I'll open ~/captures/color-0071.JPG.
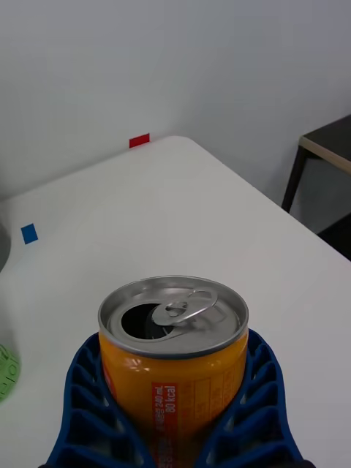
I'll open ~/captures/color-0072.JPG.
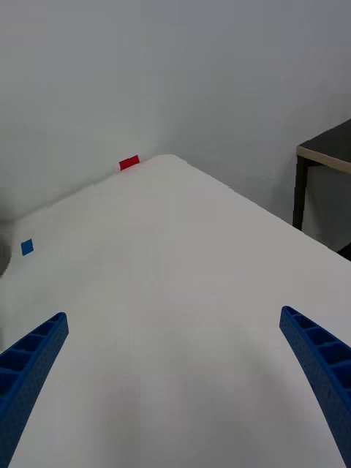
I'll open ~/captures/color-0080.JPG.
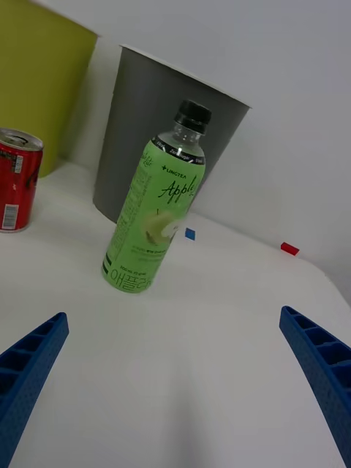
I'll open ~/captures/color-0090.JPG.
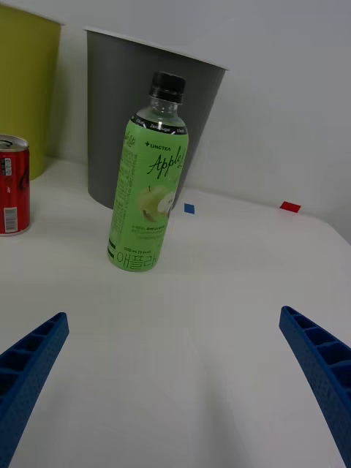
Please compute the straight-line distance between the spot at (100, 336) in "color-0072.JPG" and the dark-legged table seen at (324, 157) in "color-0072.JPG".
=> 74.2 cm
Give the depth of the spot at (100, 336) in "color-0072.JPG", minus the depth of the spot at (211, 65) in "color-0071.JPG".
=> -20.2 cm
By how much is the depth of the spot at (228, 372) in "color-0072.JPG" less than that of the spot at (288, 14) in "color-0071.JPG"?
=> 27.2 cm
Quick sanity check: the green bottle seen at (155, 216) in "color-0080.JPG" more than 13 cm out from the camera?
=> Yes
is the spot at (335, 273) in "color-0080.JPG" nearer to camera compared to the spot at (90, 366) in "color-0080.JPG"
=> No
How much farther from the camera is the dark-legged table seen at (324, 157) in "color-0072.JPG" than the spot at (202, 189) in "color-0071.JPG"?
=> 31.2 cm
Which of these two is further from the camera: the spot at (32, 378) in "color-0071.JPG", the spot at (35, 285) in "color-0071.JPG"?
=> The spot at (35, 285) in "color-0071.JPG"
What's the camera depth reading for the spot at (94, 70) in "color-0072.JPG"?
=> 47.9 cm
